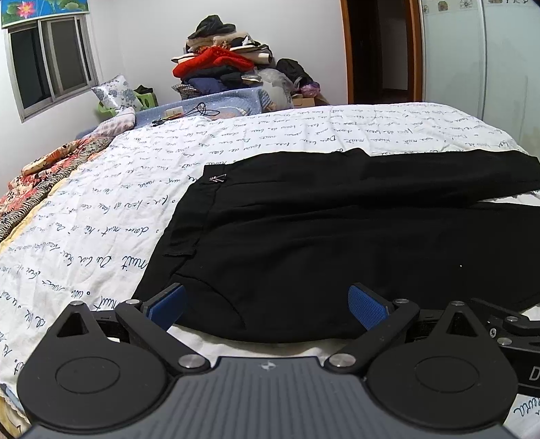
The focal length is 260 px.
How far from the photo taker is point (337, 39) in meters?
2.30

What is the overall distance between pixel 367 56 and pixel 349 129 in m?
3.82

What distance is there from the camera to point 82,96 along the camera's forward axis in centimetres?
198.7

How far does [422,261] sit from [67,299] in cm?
41.6

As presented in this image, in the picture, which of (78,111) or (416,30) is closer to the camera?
(416,30)

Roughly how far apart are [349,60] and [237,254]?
2.99 m

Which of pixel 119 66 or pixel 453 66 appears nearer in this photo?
pixel 453 66

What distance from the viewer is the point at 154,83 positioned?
263.7cm

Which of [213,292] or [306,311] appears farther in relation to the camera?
[213,292]

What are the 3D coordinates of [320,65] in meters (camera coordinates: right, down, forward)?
(0.565, -1.722, 2.495)

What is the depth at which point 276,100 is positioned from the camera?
2202 mm

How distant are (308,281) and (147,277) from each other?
0.563 ft

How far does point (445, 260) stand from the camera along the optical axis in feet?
0.71

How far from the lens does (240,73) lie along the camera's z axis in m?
2.06

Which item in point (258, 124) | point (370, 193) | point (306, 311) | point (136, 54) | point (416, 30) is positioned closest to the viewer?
point (306, 311)

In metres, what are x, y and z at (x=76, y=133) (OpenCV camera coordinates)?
(-1.978, -0.893, 1.990)

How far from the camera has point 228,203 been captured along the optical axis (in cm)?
33.7

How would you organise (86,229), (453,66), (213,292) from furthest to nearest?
(453,66)
(86,229)
(213,292)

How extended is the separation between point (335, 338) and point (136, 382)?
161mm

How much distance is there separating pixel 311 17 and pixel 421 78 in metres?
1.49

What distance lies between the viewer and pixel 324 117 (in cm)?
70.0

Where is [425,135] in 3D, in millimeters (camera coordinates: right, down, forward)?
(369, -203, 512)

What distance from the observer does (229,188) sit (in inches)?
14.73
